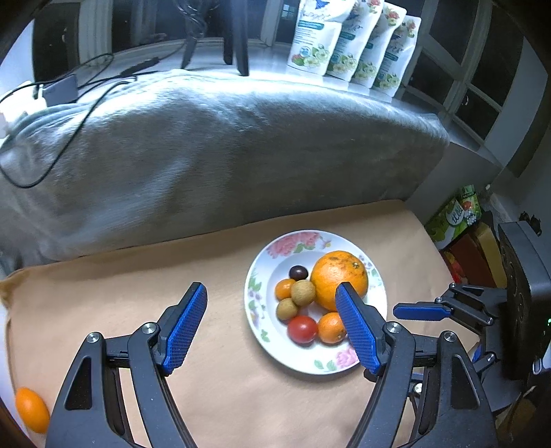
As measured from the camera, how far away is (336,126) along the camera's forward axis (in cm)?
20.0

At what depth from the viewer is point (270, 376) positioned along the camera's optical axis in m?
0.19

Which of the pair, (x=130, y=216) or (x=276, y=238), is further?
(x=276, y=238)

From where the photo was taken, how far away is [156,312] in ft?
0.68

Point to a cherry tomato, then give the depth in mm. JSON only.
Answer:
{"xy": [302, 328], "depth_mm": 202}

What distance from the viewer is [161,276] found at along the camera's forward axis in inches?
9.18

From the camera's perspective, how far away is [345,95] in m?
0.19

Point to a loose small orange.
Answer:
[32, 408]

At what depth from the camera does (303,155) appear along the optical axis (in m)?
0.22

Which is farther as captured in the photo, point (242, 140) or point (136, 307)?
point (136, 307)

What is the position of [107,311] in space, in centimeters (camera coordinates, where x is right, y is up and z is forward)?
(-20.4, -10.4, 18.9)

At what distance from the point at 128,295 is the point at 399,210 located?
483mm

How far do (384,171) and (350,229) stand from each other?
110 millimetres

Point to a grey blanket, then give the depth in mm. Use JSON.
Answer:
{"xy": [206, 151], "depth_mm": 168}

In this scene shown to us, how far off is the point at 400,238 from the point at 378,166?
145 millimetres

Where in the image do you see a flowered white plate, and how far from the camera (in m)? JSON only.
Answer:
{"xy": [344, 365], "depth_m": 0.181}

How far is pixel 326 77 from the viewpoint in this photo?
0.990ft

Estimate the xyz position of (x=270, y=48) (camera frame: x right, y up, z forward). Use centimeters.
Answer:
(-0.1, 39.0, 33.5)

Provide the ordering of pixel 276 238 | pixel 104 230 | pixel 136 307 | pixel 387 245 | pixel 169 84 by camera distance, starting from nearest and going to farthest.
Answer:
pixel 169 84, pixel 104 230, pixel 136 307, pixel 276 238, pixel 387 245

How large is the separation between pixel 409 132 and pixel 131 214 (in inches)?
14.39

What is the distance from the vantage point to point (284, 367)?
7.77 inches
